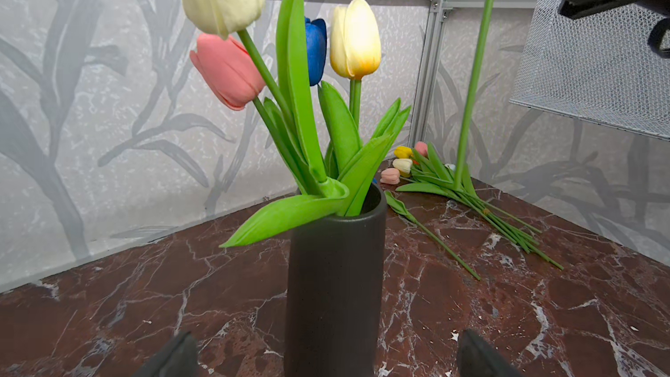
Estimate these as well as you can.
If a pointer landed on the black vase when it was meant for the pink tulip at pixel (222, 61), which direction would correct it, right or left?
left
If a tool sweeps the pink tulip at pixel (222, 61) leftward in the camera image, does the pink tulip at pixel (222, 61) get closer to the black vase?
no
